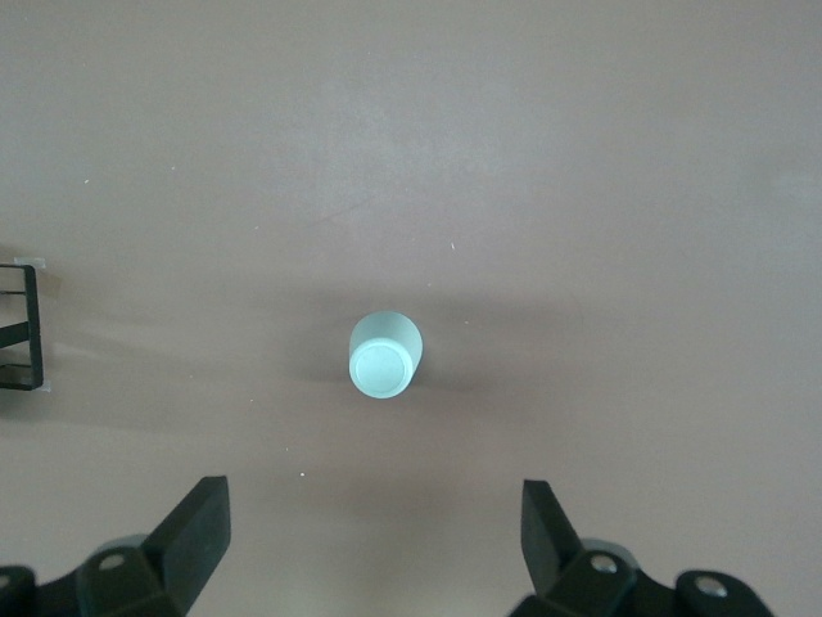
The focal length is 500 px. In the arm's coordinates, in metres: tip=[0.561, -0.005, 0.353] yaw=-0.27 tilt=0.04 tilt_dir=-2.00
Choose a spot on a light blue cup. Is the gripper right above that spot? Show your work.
Light blue cup: at (387, 341)
Going straight down, the gripper lands at: (402, 316)
Error right in the image: about -0.012 m
Error up in the image: about -0.010 m
Image right, in the arm's axes = (cos(yaw), sin(yaw)) = (cos(-0.27), sin(-0.27)) = (0.964, -0.267)
Image up, in the arm's axes = (-sin(yaw), cos(yaw)) = (0.267, 0.964)
Move = error right * image right + error up * image up = -0.012 * (0.964, -0.267) + (-0.010) * (0.267, 0.964) = (-0.014, -0.006) m
New position = tip + move = (0.561, -0.005) + (-0.014, -0.006) = (0.547, -0.011) m
Length of the move = sqrt((-0.014)^2 + (-0.006)^2) = 0.015 m
Lined up (within 0.02 m)? 0.015 < 0.02, so yes
